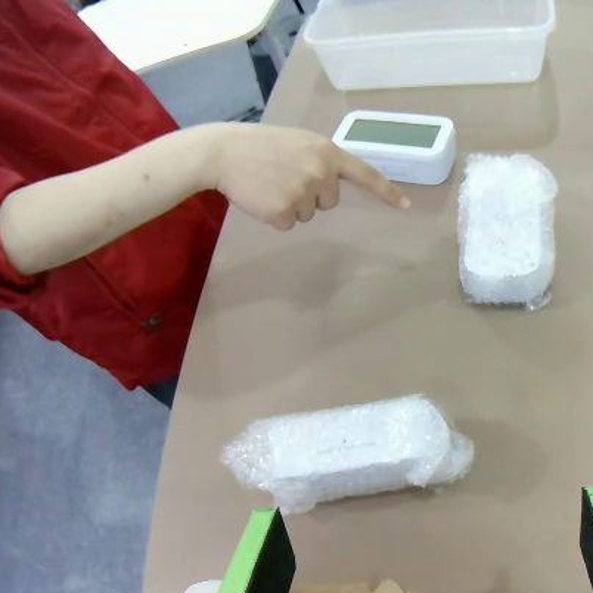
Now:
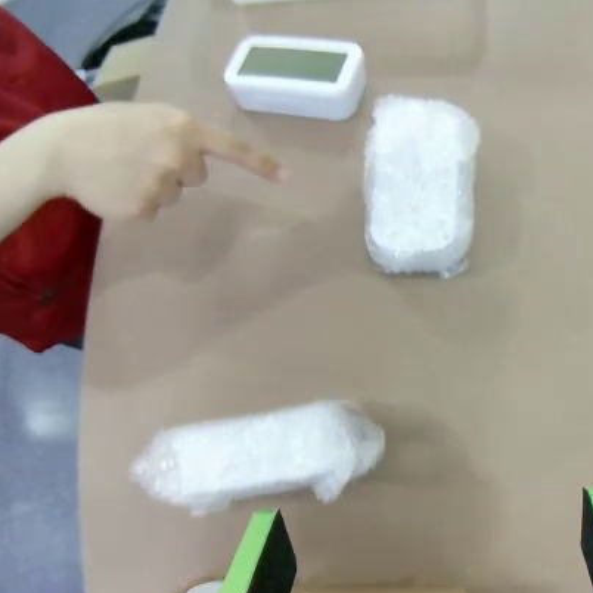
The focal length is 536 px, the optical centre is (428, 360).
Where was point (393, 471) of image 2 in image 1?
[480, 482]
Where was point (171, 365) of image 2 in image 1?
[270, 382]
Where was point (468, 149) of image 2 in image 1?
[548, 194]
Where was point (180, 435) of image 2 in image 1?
[276, 423]
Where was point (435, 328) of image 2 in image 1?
[522, 353]
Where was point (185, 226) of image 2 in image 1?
[292, 266]
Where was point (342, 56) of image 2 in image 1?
[436, 127]
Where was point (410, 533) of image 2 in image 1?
[496, 544]
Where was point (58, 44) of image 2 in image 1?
hidden
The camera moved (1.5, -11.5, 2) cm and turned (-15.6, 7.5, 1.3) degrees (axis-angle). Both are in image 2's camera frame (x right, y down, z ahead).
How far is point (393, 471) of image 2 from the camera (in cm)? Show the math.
Match in image 1: (480, 482)
Lens distortion: small
Corrected for the turn = (480, 482) rotated by (15.6, -7.5, -1.3) degrees = (410, 333)
Shift in y = 333 - 471 = -138 px
Pixels from centre = 333 - 360 = -27 px
Depth = (focal length * move down - pixels from centre * move ahead) / shift = (536 * (-11.5) - (-27) * 2) / (-138) = (-6164 - (-54)) / (-138) = -6110 / (-138) = 44.3 cm
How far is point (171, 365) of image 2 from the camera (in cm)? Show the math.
Match in image 1: (270, 382)
Lens distortion: too large to triangulate
Depth by eye ≈ 46.4 cm
